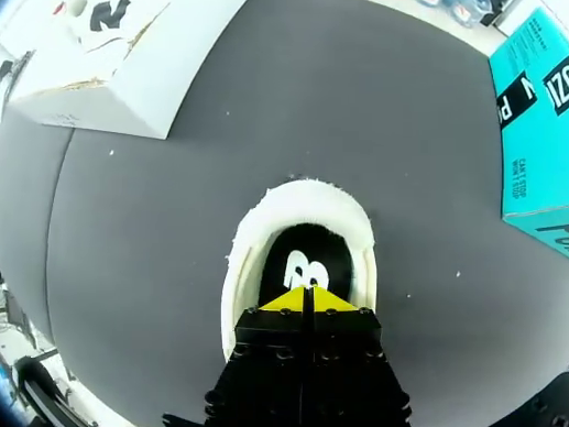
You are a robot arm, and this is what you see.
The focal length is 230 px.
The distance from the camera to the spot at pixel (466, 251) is 18.1 cm.
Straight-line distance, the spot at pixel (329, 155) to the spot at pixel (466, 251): 17.1 cm.
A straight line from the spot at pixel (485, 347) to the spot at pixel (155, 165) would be 42.7 cm long.
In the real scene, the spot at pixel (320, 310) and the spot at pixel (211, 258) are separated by 12.8 cm, point to point.
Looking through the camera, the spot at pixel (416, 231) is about 18.6 cm away.
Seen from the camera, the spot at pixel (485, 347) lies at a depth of 16.7 cm.
